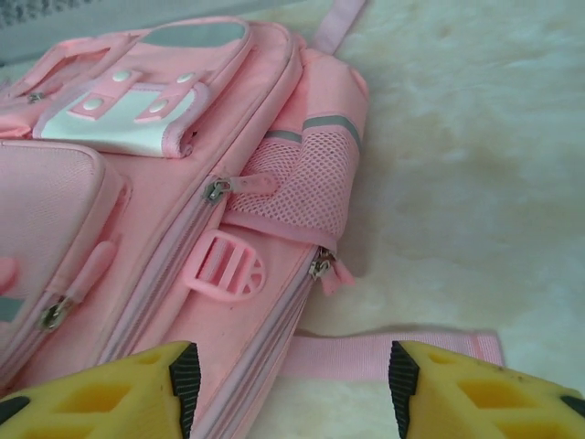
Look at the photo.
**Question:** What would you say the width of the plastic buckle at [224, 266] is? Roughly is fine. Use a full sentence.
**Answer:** To fit around the plastic buckle at [224, 266], the fingers should spread 4cm.

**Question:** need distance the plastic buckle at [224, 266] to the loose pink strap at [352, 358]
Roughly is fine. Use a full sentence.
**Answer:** Measured in 3D, the distance from the plastic buckle at [224, 266] to the loose pink strap at [352, 358] is 11cm.

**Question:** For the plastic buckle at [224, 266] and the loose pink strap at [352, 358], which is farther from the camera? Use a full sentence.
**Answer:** Seen from the camera, of the plastic buckle at [224, 266] and the loose pink strap at [352, 358] the further one is the loose pink strap.

